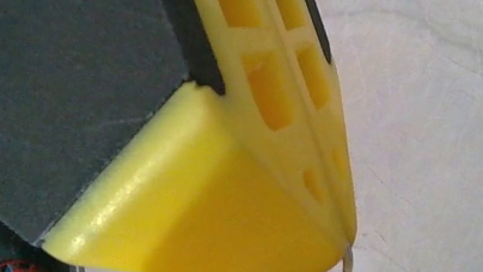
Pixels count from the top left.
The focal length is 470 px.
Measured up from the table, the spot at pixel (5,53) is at 9.7 inches.
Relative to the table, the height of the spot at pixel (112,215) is 9.1 inches.
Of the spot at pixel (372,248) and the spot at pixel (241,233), the spot at pixel (241,233) is higher.
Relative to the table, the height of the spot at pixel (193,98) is 9.3 inches.
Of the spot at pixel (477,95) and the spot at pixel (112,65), the spot at pixel (112,65) is higher.
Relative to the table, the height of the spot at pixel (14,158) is 9.4 inches.
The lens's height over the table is 10.4 inches.
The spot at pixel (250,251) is 8.4 inches above the table.
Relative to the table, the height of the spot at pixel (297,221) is 8.4 inches.
